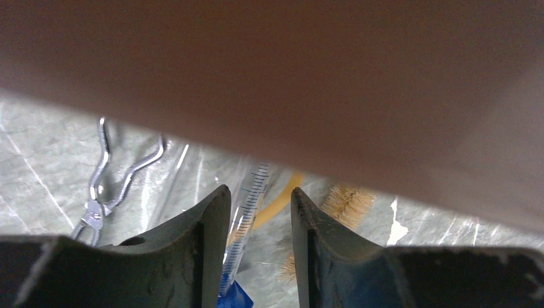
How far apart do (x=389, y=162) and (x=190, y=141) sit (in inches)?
5.20

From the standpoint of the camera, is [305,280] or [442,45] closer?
[305,280]

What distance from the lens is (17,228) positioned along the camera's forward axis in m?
0.16

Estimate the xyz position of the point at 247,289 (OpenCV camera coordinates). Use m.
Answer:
(-0.018, 0.103, 0.213)

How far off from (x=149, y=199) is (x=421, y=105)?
0.18m

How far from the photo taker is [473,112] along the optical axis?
18.4 cm

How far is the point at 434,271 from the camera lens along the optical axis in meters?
0.03

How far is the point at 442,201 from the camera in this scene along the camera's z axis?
0.702 ft

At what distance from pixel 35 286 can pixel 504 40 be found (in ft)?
0.76

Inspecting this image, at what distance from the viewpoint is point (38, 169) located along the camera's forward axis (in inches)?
5.87

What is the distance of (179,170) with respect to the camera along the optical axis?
0.16 metres

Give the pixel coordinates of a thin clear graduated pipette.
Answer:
(246, 215)

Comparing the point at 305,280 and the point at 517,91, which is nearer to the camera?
the point at 305,280

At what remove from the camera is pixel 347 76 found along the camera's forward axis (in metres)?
0.16

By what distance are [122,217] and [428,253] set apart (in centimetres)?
17.8

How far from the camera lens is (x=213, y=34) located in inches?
5.43

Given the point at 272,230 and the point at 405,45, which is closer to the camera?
the point at 405,45

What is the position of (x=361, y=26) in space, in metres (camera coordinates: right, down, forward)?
(0.049, -0.070, 0.149)
